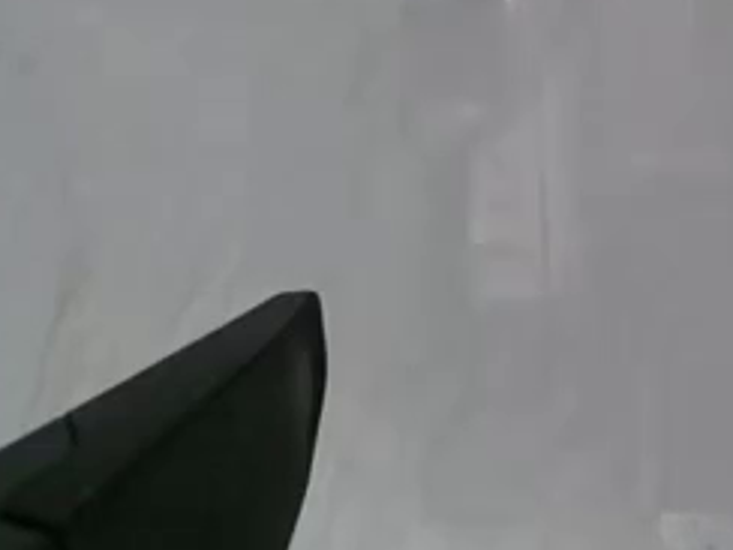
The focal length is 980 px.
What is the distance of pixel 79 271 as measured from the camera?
235 mm

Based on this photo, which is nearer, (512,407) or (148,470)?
(148,470)

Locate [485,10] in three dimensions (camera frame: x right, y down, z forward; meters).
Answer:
(0.037, -0.081, 0.292)

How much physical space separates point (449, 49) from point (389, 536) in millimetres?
141

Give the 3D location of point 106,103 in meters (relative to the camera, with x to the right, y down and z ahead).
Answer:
(-0.065, -0.044, 0.259)

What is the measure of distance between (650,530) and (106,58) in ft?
0.595

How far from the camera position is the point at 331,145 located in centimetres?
26.0

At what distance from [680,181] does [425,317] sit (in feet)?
0.291

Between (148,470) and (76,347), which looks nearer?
(148,470)

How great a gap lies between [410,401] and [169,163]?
8.5 centimetres

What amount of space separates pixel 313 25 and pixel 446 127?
0.050 m

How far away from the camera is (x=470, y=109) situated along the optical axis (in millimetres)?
272

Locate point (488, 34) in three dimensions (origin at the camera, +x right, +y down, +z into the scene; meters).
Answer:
(0.037, -0.073, 0.287)

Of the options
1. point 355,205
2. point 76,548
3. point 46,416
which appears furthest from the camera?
point 355,205

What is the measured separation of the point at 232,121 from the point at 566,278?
9.6cm

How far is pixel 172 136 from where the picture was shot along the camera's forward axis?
25.6 centimetres

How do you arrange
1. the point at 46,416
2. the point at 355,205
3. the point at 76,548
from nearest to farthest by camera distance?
the point at 76,548 → the point at 46,416 → the point at 355,205

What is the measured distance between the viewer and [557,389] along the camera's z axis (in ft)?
0.762

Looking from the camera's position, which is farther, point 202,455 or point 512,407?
point 512,407

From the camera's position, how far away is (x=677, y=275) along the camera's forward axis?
0.252 meters

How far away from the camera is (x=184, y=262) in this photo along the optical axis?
0.238 meters

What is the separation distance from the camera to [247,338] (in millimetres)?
96

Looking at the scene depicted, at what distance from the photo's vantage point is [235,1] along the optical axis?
281mm
